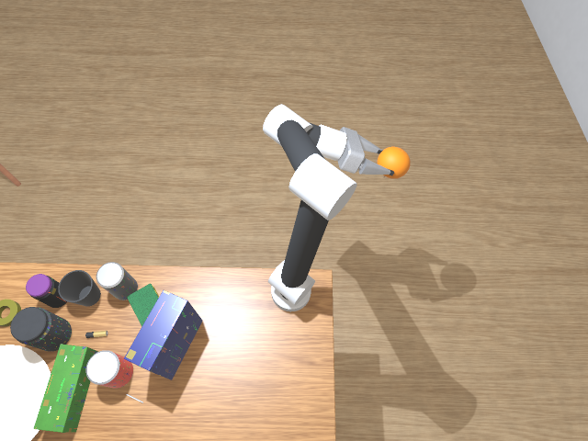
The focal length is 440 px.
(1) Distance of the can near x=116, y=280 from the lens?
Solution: It's roughly 1.066 m from the lens.
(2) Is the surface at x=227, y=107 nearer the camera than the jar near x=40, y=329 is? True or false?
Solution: false
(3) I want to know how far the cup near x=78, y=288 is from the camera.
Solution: Its depth is about 1.161 m.
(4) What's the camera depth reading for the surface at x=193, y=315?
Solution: Around 1.052 m.
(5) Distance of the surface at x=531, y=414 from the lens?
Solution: About 1.933 m.
